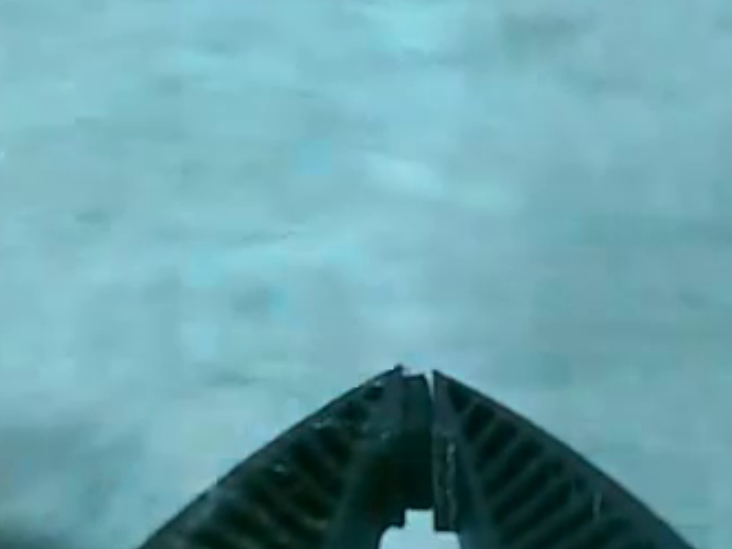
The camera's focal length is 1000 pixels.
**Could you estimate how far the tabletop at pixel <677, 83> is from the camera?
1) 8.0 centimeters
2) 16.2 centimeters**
2)

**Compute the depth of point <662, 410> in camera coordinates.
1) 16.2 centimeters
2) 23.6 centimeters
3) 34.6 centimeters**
1)

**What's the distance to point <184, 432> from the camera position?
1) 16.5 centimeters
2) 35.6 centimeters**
1)

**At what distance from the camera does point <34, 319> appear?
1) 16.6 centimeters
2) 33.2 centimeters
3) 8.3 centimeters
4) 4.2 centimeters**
1)

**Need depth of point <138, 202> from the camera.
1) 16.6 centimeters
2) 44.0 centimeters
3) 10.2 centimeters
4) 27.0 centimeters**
1)

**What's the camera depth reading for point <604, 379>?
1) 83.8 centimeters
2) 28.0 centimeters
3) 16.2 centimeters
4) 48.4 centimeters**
3)

